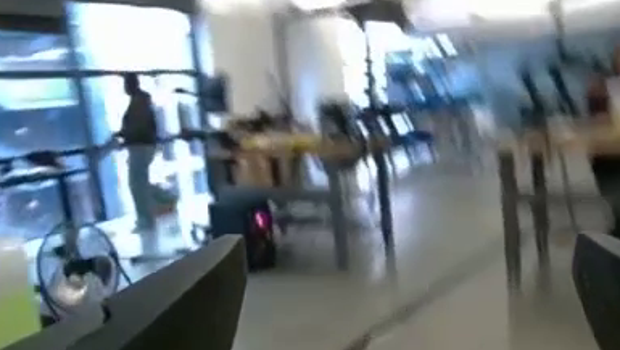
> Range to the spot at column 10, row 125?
Somewhere near 16.1 ft.
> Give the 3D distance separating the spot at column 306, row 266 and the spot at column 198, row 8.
About 9.7 ft, straight-line.
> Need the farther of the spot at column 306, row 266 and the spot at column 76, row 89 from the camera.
The spot at column 76, row 89 is more distant.
